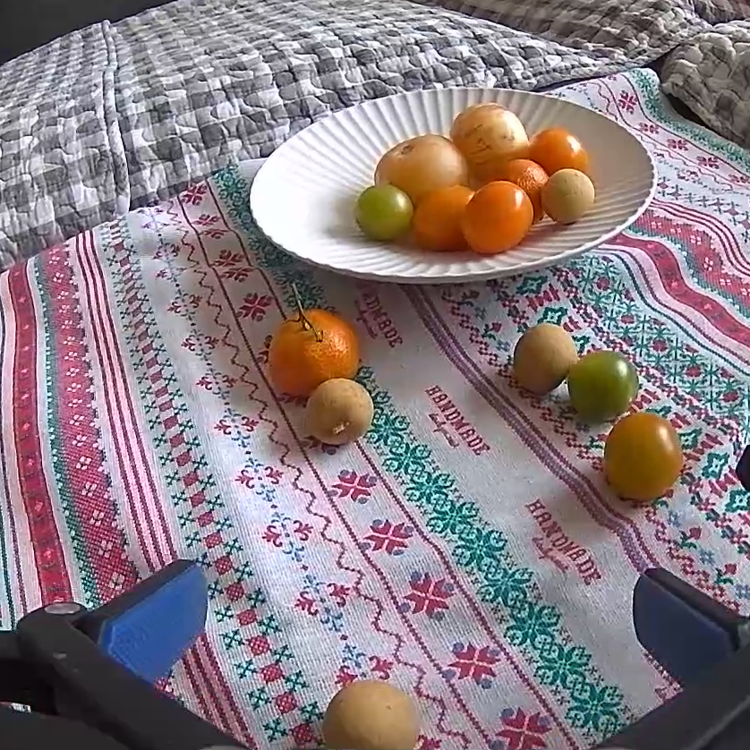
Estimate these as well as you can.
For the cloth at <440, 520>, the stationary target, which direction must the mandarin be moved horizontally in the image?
Right.
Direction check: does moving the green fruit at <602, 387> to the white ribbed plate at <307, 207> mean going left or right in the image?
Left.
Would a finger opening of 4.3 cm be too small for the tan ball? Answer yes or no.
No.
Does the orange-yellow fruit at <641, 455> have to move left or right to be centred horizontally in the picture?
Left.
